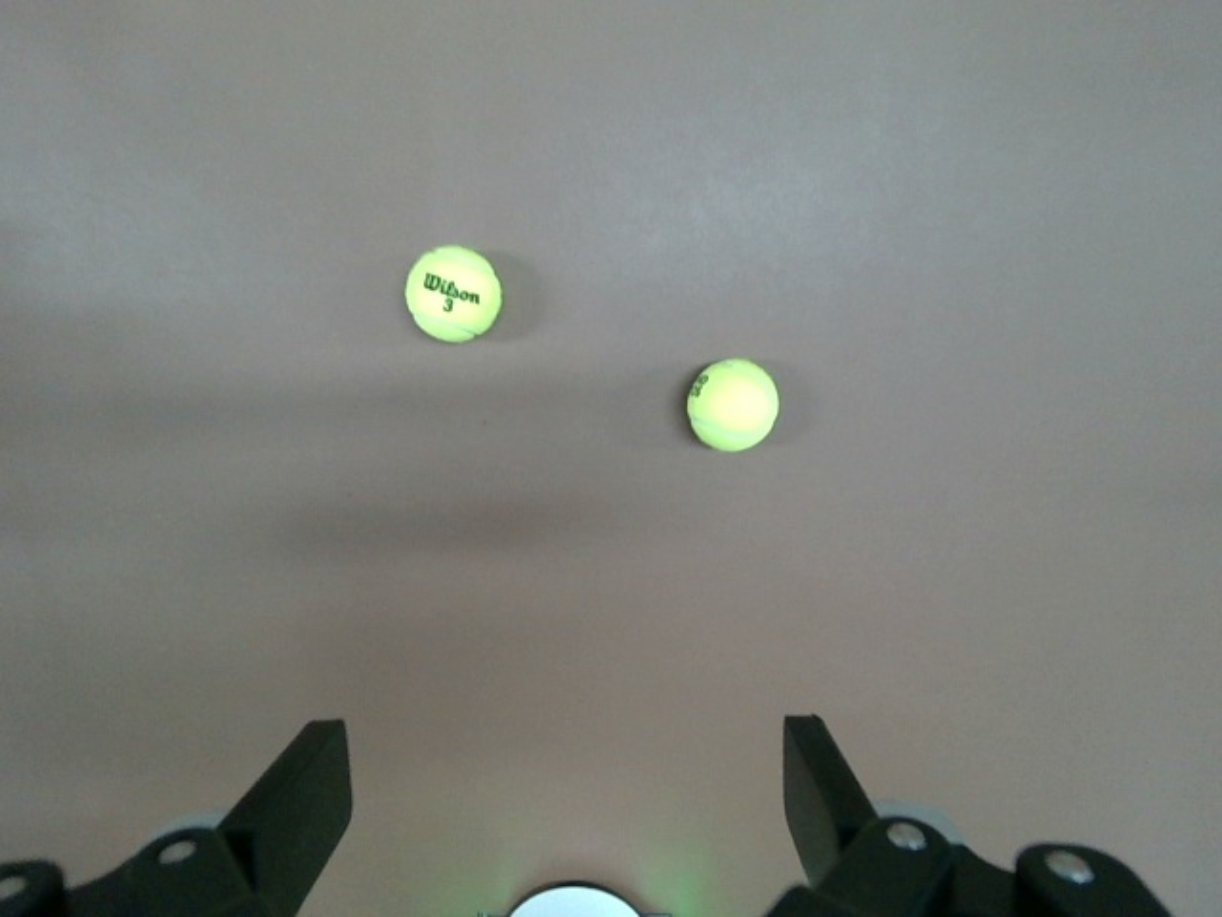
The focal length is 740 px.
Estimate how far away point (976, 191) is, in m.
0.557
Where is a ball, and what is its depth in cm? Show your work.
Position in the image: (451, 291)
Opposite edges: (405, 294), (501, 294)
Size in pixels = 501 - 405 = 96 px
Actual size ~ 6.7 cm
Distance from the camera = focal length * actual size / size in pixels = 740 * 6.7 / 96 = 51.6 cm
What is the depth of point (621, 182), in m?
0.556
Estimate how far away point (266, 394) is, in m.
0.595
